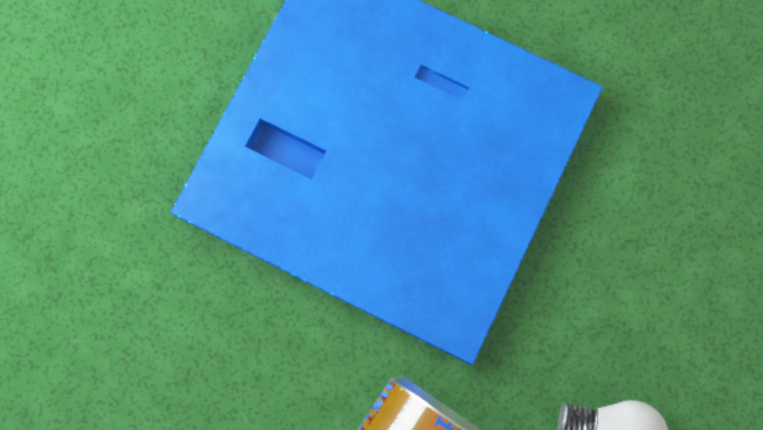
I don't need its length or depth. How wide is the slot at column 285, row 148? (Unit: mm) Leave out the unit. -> 18
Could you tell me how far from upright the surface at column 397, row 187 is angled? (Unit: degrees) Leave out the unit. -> 90
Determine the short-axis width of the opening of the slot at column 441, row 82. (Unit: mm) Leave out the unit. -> 8
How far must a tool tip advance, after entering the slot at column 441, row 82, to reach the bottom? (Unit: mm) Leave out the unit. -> 5
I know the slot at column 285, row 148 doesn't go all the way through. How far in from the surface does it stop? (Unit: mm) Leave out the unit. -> 14
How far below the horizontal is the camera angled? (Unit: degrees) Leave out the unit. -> 82
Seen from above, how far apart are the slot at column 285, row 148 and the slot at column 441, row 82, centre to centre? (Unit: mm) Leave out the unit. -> 93
